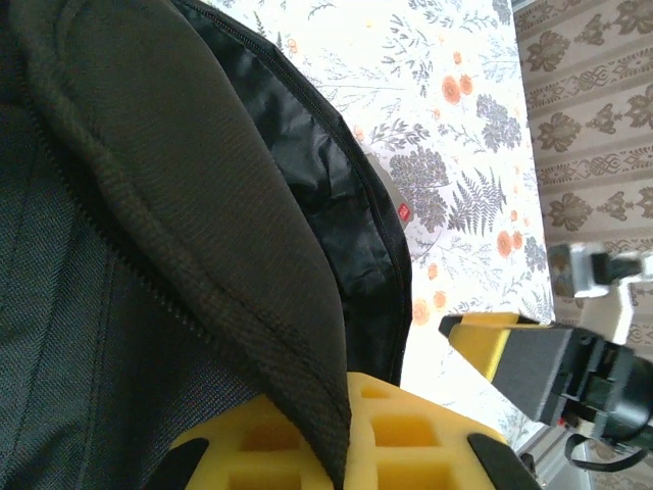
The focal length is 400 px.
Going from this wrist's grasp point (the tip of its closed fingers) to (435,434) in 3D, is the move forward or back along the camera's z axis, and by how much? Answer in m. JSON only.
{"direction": "back", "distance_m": 0.029}

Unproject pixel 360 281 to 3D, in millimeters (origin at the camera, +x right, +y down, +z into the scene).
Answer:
(21, 25, 277)

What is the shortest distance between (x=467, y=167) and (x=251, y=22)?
34.1cm

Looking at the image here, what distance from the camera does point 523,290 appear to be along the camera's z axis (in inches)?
24.59

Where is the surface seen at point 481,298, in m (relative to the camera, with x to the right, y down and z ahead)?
(0.210, 0.074, 0.551)

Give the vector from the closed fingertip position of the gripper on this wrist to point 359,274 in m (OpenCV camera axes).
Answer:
(0.019, -0.015, 0.183)

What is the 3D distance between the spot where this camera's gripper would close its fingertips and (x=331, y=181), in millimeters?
193

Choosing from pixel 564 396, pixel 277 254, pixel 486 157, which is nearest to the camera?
pixel 277 254

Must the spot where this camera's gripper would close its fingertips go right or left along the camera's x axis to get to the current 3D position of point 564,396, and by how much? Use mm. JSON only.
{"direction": "right", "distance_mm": 140}

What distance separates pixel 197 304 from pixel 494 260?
577 millimetres

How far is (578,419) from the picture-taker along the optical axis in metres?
0.241

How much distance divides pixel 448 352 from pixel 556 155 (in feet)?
1.434

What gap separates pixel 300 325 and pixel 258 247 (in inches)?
0.72

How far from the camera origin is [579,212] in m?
0.685

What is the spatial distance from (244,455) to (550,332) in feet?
0.750

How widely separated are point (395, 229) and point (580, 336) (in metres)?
0.128

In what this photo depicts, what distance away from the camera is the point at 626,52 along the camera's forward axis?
1.972 feet

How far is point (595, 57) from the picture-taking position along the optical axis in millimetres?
633

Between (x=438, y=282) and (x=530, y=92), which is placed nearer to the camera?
(x=438, y=282)

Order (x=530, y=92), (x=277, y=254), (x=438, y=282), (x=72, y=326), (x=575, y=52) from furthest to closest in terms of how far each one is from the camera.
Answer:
(x=530, y=92), (x=575, y=52), (x=438, y=282), (x=72, y=326), (x=277, y=254)

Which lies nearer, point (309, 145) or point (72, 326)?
point (72, 326)

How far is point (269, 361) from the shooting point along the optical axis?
0.063 metres

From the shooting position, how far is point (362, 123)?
435 millimetres

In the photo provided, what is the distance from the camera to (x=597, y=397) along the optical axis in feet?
0.755

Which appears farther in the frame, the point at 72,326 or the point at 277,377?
the point at 72,326

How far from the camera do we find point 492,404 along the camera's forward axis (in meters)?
0.553

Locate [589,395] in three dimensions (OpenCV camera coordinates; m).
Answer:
(0.153, 0.089, 0.232)
